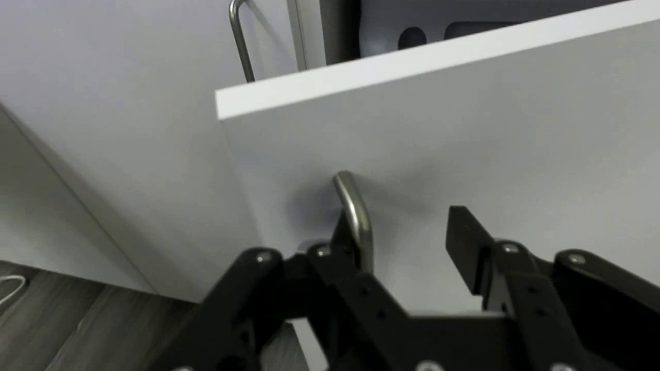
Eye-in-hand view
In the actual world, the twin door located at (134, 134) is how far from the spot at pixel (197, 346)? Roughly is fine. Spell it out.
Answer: Fifty-one centimetres.
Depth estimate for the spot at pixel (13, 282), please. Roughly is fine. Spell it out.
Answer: One hundred three centimetres.
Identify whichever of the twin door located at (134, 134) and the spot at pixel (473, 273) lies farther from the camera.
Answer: The twin door located at (134, 134).
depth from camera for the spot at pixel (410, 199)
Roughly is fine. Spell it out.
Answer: Sixteen centimetres.
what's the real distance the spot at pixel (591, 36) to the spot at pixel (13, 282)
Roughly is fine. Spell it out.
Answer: One hundred thirty-six centimetres.
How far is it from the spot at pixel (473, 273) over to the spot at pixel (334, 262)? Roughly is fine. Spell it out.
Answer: Six centimetres.
